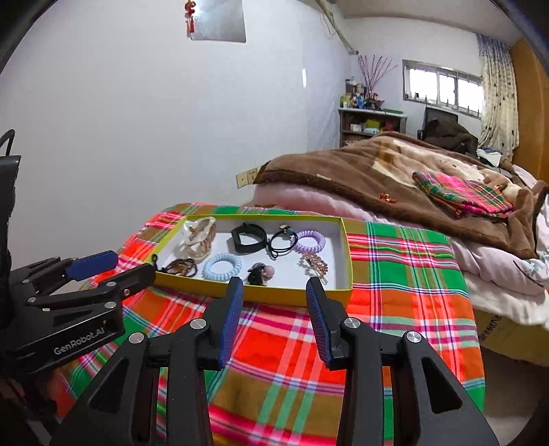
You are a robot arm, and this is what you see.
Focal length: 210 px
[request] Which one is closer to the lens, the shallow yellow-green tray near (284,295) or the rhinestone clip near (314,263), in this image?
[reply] the shallow yellow-green tray
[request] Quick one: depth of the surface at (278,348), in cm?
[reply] 18.9 cm
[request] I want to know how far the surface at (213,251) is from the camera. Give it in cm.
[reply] 32.7 cm
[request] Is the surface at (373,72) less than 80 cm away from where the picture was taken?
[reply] no
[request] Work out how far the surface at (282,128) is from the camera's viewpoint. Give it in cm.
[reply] 145.2 cm
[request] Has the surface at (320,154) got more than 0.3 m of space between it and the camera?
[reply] yes
